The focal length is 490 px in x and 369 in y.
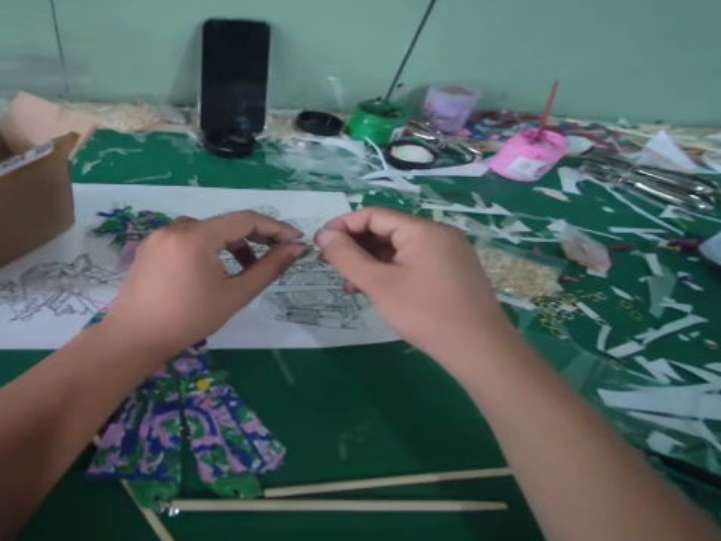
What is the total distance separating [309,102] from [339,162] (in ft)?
0.508

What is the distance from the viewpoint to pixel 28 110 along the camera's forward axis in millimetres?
285

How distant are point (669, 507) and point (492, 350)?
90 millimetres

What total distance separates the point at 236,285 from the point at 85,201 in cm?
21.1

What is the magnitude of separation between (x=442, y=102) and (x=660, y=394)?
436 mm

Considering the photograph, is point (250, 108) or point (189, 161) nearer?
point (189, 161)

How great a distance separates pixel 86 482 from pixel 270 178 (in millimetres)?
354

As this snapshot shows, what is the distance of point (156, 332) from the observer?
0.231 meters

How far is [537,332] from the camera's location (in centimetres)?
40.4

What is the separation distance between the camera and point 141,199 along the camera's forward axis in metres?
0.384

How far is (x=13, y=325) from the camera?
0.885 ft

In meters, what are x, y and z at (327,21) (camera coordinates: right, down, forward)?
(-0.031, -0.353, 0.508)

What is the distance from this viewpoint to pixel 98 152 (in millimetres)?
425

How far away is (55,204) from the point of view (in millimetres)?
298

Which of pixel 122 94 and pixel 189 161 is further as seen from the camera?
pixel 122 94

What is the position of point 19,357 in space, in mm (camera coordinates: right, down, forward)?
(-198, 72, 256)

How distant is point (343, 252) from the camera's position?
0.266 m

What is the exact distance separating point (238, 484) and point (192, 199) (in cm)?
28.1

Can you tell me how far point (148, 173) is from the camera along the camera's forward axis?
0.422 m

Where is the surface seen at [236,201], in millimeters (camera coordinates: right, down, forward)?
(-107, -80, 421)
